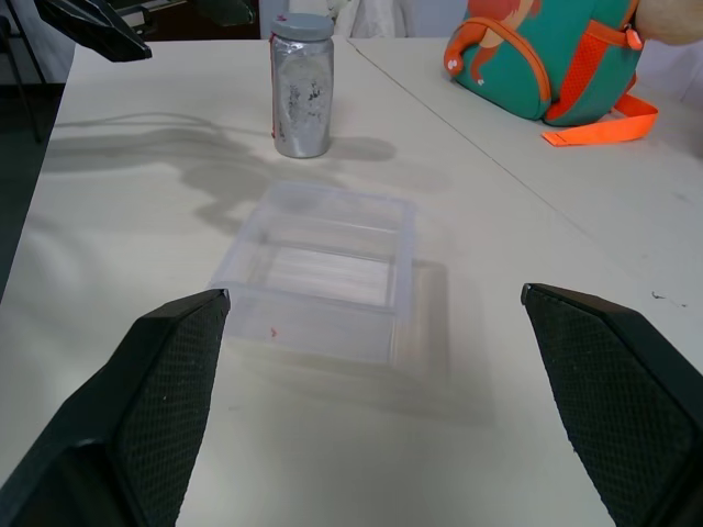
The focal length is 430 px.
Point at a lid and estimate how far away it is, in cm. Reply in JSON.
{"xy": [293, 26], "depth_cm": 34.5}
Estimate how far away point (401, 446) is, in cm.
20.3
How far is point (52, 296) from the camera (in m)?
0.264
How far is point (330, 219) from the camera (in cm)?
34.1
